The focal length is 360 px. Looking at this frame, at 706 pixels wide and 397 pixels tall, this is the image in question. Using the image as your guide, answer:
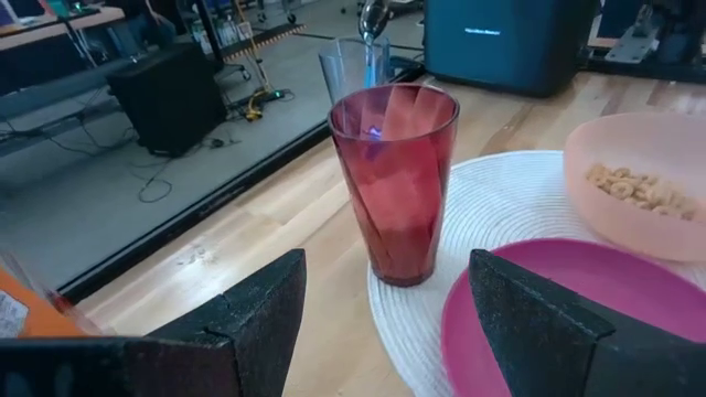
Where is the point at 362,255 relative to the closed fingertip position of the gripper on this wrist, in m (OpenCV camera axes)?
(-0.004, 0.034, 0.249)

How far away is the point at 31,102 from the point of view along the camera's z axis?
2.200 m

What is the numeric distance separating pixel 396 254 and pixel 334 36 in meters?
4.402

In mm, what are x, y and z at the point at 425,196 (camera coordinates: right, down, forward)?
(48, -4, 249)

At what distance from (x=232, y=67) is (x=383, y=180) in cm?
368.9

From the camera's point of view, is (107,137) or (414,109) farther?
(107,137)

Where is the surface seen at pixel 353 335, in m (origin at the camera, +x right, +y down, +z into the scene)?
(-0.002, 0.110, 0.293)

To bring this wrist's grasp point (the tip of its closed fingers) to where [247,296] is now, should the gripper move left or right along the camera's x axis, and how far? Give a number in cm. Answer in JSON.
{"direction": "left", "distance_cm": 3.2}

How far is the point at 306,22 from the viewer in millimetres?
4852

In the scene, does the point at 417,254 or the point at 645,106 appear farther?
the point at 645,106

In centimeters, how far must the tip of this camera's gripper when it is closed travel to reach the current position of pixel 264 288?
4.4

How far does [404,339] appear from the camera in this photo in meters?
0.283

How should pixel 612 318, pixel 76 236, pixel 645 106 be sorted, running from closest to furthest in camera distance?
pixel 612 318
pixel 645 106
pixel 76 236

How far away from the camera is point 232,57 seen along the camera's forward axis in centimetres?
355.6

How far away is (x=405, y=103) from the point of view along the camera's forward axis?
0.279 m

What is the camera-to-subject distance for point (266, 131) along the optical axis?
2.542m

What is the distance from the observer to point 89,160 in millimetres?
2530

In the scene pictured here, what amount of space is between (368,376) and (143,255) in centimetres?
29.0

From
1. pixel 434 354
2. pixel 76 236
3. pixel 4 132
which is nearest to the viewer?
pixel 434 354

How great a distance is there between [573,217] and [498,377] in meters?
0.195

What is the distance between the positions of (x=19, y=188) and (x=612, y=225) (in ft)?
10.603

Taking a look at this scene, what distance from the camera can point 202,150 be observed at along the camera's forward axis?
2.448 m

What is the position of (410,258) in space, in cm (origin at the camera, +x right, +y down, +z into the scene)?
(4.5, 4.6, 29.3)

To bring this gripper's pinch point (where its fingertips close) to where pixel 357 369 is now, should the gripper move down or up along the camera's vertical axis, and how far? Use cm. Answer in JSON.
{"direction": "down", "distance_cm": 10.9}

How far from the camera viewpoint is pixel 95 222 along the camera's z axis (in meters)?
1.964

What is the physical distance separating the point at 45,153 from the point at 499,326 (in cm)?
358.6
